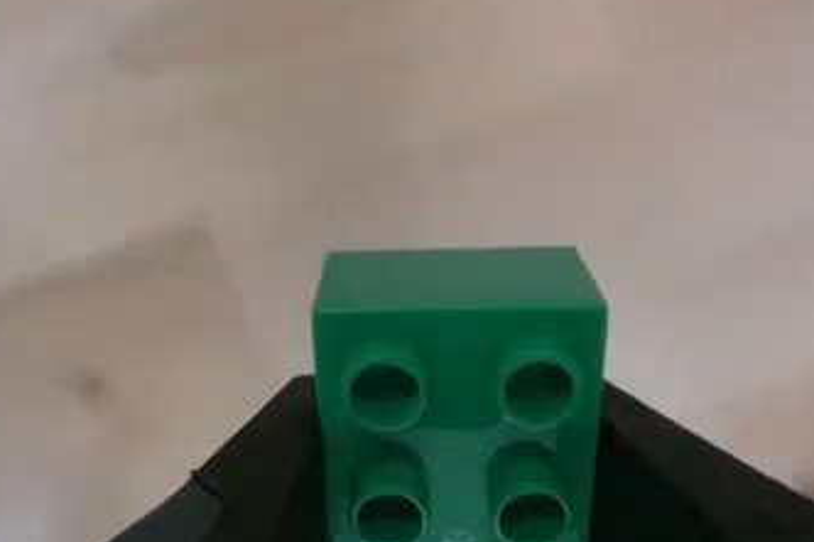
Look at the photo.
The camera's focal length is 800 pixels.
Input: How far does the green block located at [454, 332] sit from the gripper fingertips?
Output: About 29 mm.
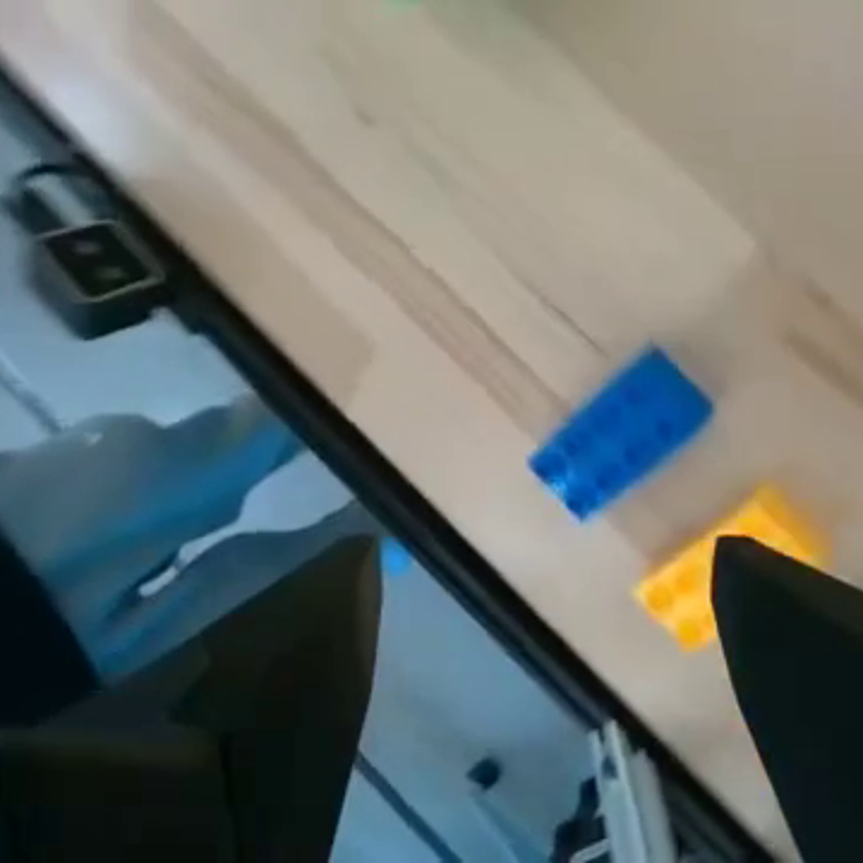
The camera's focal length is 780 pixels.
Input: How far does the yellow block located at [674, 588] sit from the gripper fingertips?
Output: About 172 mm.
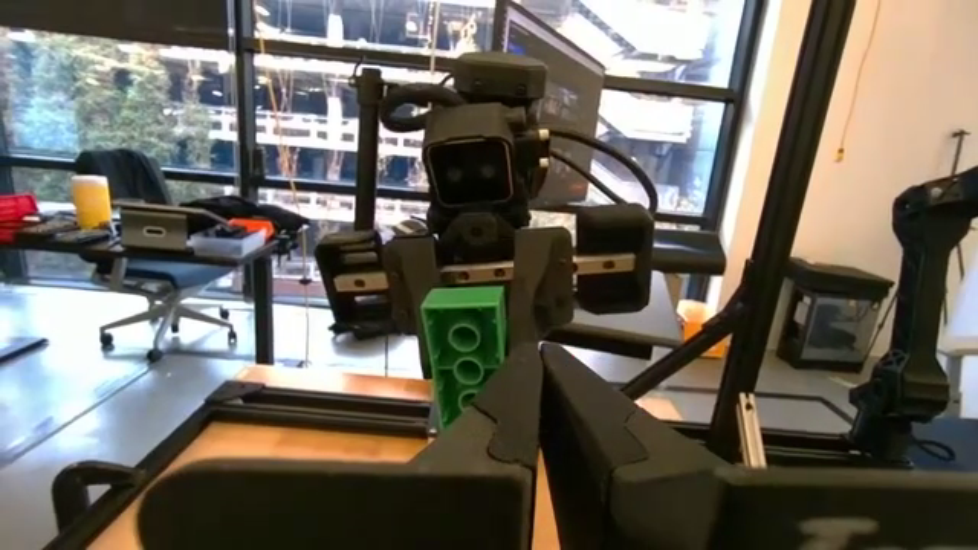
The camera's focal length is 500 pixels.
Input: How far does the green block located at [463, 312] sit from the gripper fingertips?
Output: About 54 mm.
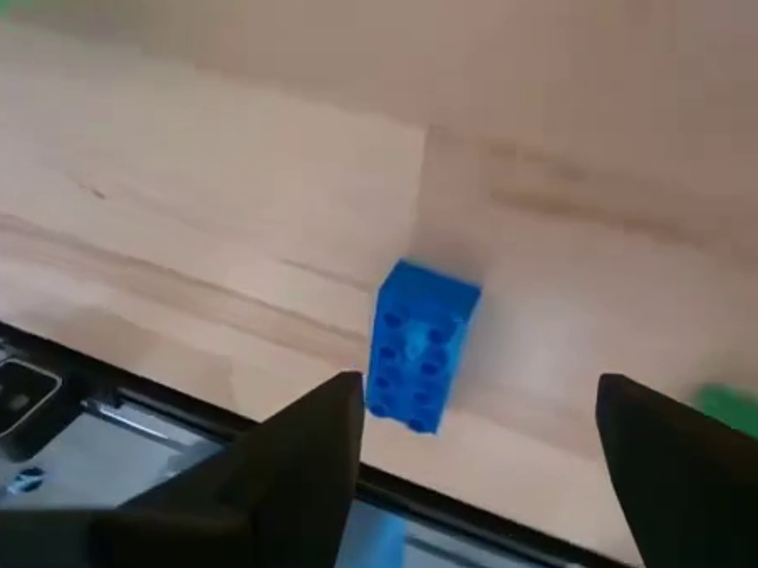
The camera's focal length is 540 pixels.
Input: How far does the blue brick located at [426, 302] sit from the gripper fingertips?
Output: About 72 mm.
